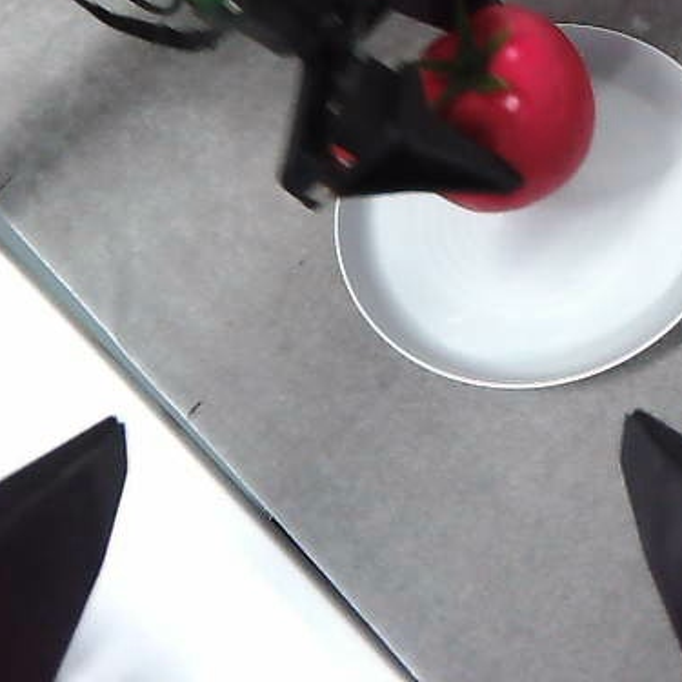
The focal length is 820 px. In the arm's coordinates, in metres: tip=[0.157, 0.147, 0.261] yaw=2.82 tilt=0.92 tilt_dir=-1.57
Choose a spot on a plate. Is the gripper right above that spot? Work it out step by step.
Plate: at (597, 282)
Spot straight below the gripper: (607, 592)
Error right in the image ≈ 0.013 m
Error up in the image ≈ 0.126 m
Image right, in the arm's axes = (cos(yaw), sin(yaw)) = (cos(2.82), sin(2.82)) = (-0.949, 0.316)
Image up, in the arm's axes = (-sin(yaw), cos(yaw)) = (-0.316, -0.949)
Move = error right × image right + error up × image up = 0.013 × (-0.949, 0.316) + 0.126 × (-0.316, -0.949) = (-0.052, -0.115) m
Target = tip + move = (0.157, 0.147) + (-0.052, -0.115) = (0.105, 0.032) m
Distance to move = √((-0.052)² + (-0.115)²) = 0.126 m
Lined up (within 0.02 m)? 0.126 ≥ 0.02, so no
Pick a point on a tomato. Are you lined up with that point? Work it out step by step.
Tomato: at (517, 99)
Spot straight below the gripper: (607, 592)
Error right in the image ≈ 0.002 m
Error up in the image ≈ 0.160 m
Image right, in the arm's axes = (cos(yaw), sin(yaw)) = (cos(2.82), sin(2.82)) = (-0.949, 0.316)
Image up, in the arm's axes = (-sin(yaw), cos(yaw)) = (-0.316, -0.949)
Move = error right × image right + error up × image up = 0.002 × (-0.949, 0.316) + 0.160 × (-0.316, -0.949) = (-0.052, -0.151) m
Target = tip + move = (0.157, 0.147) + (-0.052, -0.151) = (0.105, -0.004) m
Distance to move = √((-0.052)² + (-0.151)²) = 0.160 m
Lined up (within 0.02 m)? 0.160 ≥ 0.02, so no
